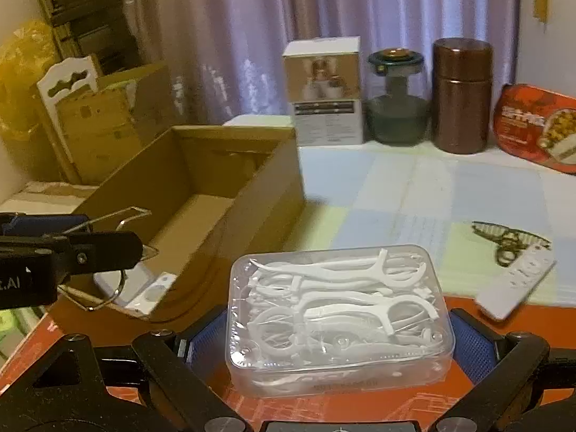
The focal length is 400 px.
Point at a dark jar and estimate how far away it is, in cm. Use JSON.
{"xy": [396, 98], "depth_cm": 66.8}
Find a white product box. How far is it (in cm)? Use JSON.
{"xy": [323, 92], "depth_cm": 67.2}
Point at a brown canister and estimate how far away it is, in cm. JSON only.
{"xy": [463, 96], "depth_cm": 62.7}
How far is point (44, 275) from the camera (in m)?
0.111
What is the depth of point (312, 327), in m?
0.125
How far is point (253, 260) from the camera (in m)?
0.145
